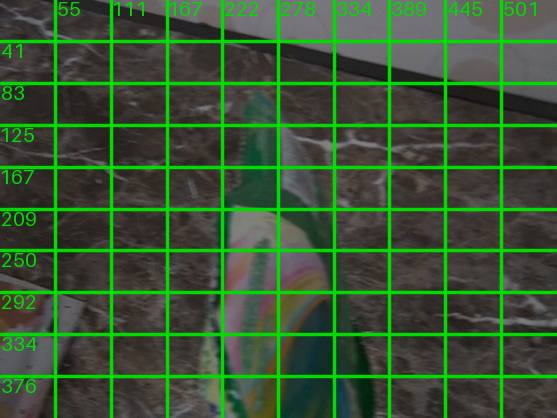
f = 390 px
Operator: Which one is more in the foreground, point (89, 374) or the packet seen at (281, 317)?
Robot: The packet seen at (281, 317).
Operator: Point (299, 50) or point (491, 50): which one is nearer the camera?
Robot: Point (491, 50).
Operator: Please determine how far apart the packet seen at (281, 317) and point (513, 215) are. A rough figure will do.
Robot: 15 inches.
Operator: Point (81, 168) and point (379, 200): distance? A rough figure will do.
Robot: 14 inches.
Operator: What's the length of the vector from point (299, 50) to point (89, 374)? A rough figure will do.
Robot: 17 inches.
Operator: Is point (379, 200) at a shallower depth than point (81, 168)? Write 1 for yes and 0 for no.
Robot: 1
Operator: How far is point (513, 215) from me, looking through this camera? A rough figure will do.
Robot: 15 inches.
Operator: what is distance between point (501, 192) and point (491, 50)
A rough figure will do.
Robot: 6 inches.
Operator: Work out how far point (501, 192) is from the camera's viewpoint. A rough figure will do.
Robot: 16 inches.
